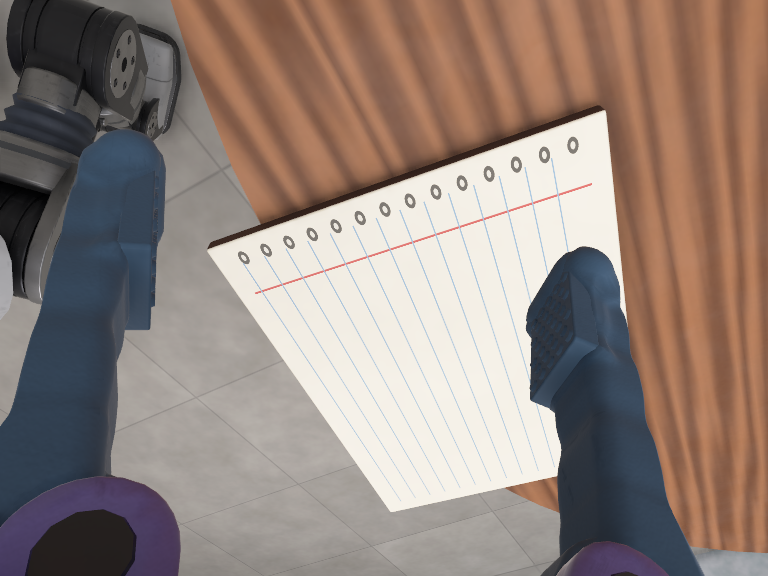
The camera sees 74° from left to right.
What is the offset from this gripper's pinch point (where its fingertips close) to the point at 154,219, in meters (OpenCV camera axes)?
(-0.041, 0.000, -0.036)

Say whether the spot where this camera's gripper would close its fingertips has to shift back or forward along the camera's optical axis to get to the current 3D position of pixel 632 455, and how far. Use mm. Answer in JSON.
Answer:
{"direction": "back", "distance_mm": 49}

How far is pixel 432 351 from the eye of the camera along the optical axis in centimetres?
39.6

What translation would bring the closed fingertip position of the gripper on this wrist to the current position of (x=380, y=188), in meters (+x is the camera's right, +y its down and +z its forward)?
(0.002, -0.048, 0.177)

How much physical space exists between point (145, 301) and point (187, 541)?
237.4 cm

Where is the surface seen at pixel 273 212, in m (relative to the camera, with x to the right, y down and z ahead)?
(-0.072, -0.049, 0.331)

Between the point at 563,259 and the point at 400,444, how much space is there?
369mm

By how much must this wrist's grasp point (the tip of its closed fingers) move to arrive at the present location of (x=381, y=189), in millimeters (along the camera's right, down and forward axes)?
(3, -47, 176)

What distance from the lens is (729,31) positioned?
0.891 feet

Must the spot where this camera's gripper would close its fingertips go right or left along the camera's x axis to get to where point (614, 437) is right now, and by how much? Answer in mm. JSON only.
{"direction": "right", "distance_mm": 45}

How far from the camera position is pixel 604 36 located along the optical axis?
0.891ft

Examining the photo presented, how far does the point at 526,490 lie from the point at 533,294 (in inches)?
11.04

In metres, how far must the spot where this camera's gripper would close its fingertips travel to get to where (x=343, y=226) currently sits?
0.19

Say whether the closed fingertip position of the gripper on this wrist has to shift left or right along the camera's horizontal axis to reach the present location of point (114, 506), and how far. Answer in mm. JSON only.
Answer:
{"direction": "left", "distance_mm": 24}

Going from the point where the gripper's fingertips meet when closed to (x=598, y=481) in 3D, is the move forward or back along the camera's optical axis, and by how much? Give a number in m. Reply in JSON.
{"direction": "back", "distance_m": 0.051}

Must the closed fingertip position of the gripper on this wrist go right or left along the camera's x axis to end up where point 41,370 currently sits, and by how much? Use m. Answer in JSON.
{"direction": "left", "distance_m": 0.041}

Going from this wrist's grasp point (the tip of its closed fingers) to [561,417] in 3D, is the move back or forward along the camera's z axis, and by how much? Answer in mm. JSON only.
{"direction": "back", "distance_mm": 26}

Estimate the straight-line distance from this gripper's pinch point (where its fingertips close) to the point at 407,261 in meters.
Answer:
0.21

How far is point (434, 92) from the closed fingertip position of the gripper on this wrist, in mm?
184

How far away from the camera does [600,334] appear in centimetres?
11.2
